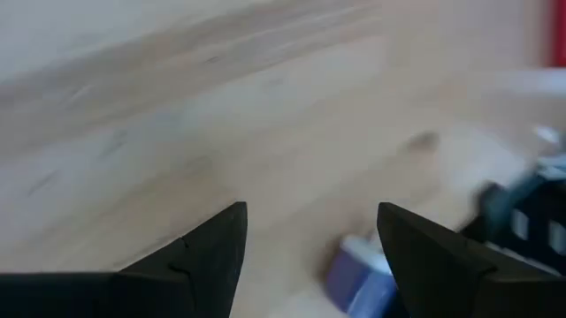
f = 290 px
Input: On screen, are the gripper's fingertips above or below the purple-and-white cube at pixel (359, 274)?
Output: The gripper's fingertips appear above the purple-and-white cube at pixel (359, 274) in the photo.
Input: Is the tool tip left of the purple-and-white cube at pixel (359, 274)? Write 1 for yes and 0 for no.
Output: 1
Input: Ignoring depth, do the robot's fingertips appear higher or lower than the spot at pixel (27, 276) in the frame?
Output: The robot's fingertips are higher in the frame.
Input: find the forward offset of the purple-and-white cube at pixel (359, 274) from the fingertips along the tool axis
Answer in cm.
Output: The purple-and-white cube at pixel (359, 274) is 2.1 cm ahead.
